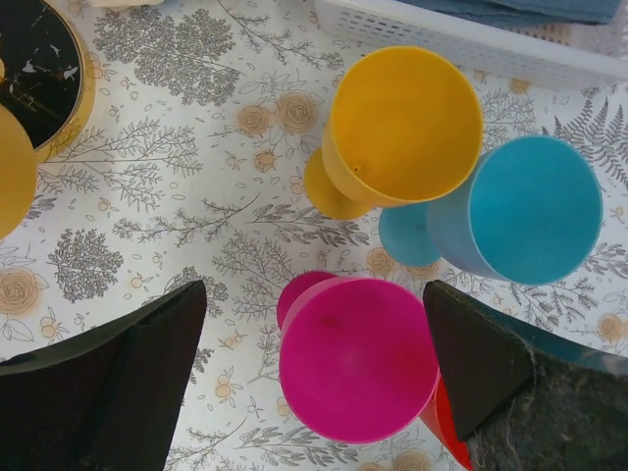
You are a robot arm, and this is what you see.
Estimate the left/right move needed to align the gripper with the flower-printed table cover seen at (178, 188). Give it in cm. left 12.3 centimetres
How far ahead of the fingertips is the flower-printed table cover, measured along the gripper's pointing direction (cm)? approx. 17.0 centimetres
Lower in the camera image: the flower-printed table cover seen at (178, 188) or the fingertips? the fingertips
